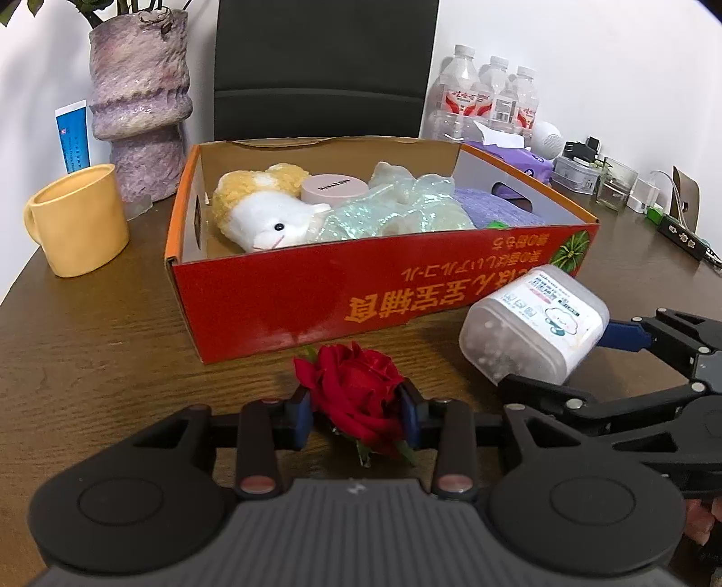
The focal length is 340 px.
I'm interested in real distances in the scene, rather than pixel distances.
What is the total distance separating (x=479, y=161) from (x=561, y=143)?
32.2 centimetres

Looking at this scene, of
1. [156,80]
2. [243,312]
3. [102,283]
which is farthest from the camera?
[156,80]

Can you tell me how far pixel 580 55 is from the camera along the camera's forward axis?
1.514 feet

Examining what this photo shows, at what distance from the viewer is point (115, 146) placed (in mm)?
287

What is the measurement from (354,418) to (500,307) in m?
0.090

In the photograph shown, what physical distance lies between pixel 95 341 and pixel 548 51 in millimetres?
816

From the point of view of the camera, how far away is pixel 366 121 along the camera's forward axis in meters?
0.360

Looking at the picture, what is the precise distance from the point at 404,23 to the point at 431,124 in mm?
222

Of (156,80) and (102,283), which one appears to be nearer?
(102,283)

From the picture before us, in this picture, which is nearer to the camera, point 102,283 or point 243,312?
point 243,312

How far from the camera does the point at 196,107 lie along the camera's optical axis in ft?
1.206

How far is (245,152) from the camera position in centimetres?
30.9

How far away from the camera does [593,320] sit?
156mm

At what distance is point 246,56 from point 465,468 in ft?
1.272

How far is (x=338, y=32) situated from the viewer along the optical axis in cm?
28.1

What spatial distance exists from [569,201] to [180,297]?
325 millimetres

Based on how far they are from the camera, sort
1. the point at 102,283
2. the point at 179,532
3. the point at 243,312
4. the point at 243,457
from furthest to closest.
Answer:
1. the point at 102,283
2. the point at 243,312
3. the point at 243,457
4. the point at 179,532

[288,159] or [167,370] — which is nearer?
[167,370]

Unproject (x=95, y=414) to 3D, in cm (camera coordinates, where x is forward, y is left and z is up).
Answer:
(13.8, 14.6, -6.2)

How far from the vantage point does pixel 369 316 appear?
198 mm

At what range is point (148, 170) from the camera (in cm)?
31.9

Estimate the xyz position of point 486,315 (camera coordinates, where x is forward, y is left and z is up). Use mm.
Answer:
(161, -65, -6)

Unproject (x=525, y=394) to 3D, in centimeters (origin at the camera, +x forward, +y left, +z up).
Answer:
(14.1, -7.9, -4.3)
